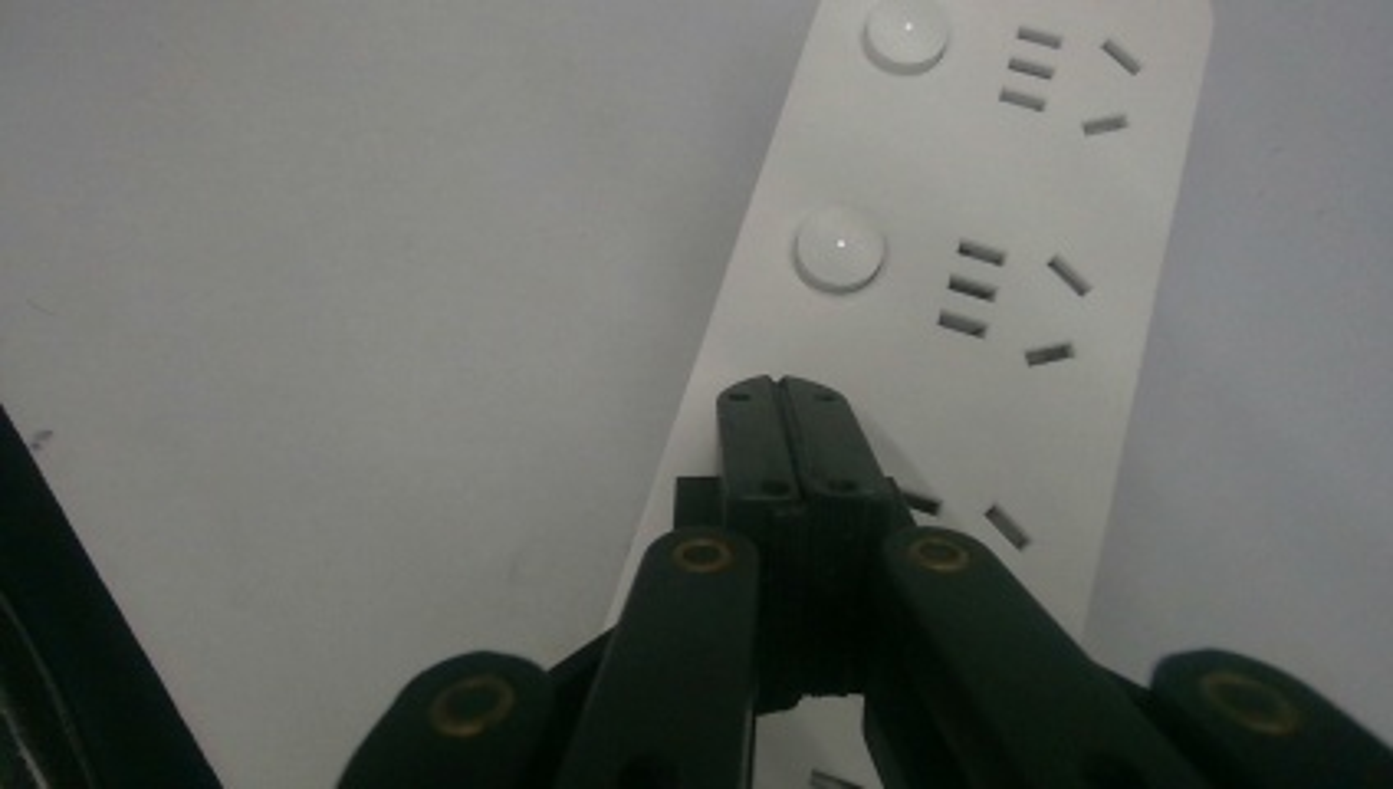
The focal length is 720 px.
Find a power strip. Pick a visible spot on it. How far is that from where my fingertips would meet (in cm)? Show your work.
Where the fingertips would meet: at (751, 449), depth ~ 11.2 cm
Power strip: at (944, 271), depth ~ 11.2 cm
Ahead = object depth - fingertip depth = 11.2 - 11.2 = 0.0 cm
Right of the fingertips ~ 3.1 cm
Down from the fingertips ~ -2.8 cm
Distance = sqrt(ahead**2 + right**2 + down**2) = sqrt(0.0**2 + 3.1**2 + (-2.8)**2) = 4.2 cm
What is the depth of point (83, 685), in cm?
13.5
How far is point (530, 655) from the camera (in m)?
0.13
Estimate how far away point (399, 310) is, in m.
0.15
